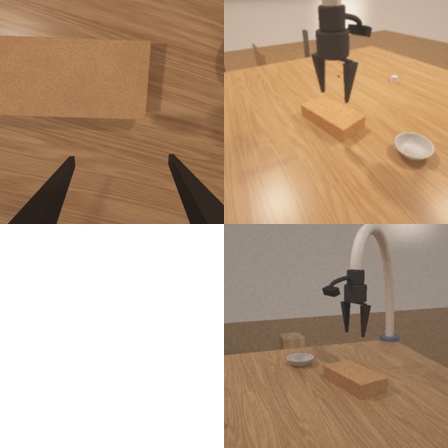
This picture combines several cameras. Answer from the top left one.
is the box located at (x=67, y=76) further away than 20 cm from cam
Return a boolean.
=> true
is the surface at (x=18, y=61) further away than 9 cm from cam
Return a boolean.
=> true
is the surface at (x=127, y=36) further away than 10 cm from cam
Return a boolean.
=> true
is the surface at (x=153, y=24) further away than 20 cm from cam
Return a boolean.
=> true
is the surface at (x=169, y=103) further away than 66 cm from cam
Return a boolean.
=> false
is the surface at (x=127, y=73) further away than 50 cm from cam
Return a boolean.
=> false
